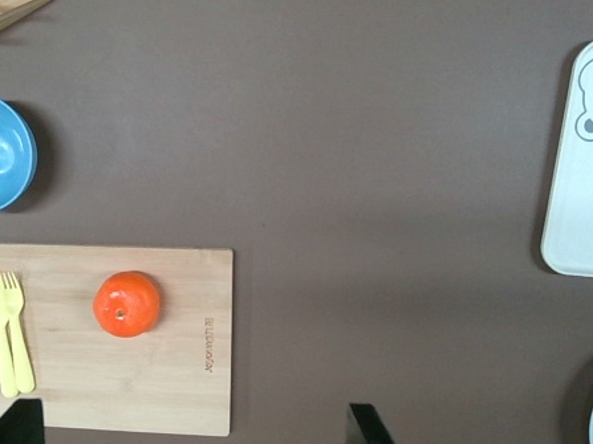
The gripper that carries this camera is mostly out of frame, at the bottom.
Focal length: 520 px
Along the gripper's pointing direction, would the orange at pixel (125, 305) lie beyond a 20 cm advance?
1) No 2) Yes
2)

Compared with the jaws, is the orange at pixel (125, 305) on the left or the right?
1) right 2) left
2)

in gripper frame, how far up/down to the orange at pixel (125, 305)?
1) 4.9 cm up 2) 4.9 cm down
2)

